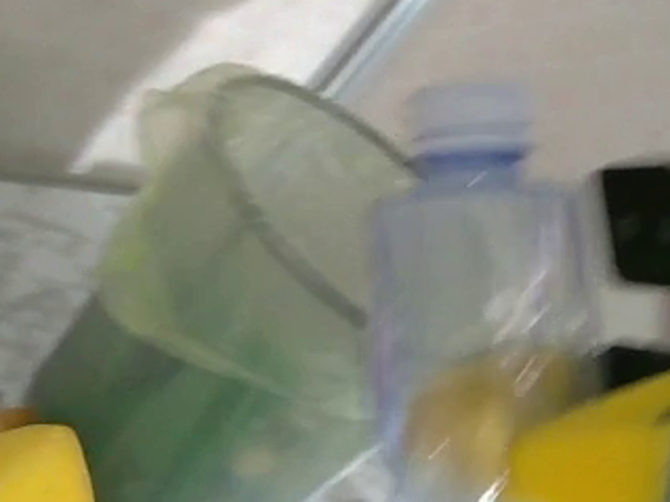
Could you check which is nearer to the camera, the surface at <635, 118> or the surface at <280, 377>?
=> surface at <280, 377>
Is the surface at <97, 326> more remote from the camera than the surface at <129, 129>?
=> No.
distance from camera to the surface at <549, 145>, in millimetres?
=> 825
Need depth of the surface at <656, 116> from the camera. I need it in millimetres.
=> 757
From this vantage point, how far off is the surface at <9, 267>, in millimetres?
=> 722
